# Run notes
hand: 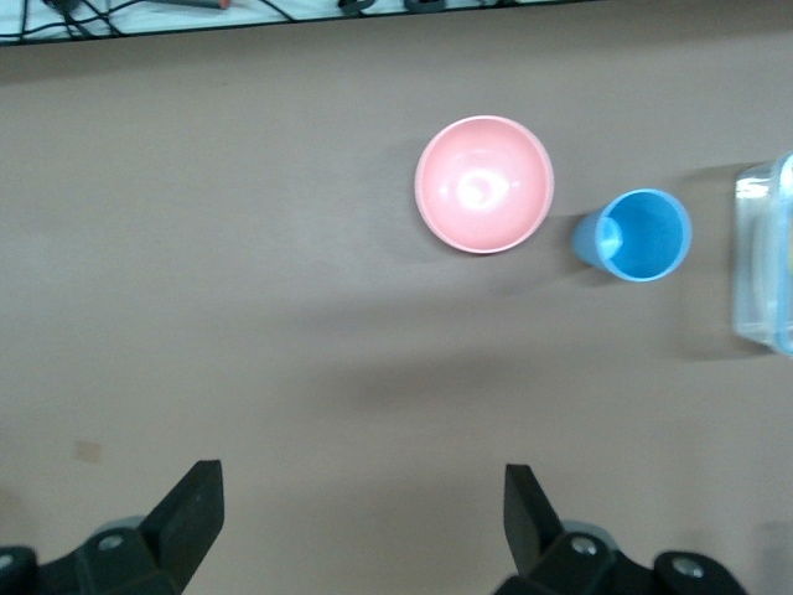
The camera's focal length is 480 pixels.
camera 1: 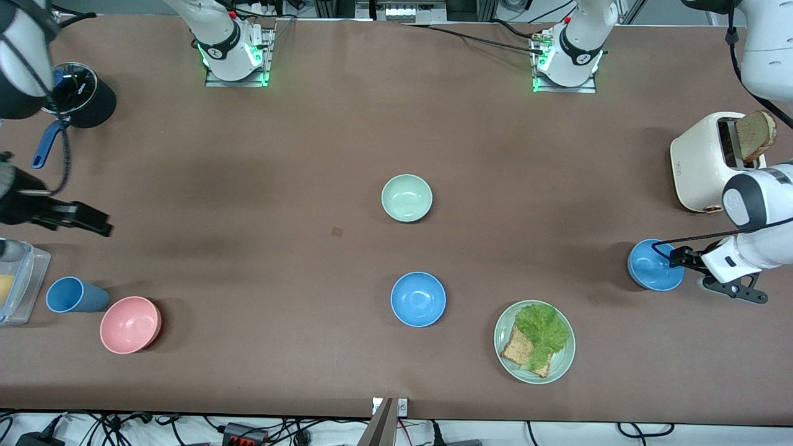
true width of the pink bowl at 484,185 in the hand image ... 142 mm
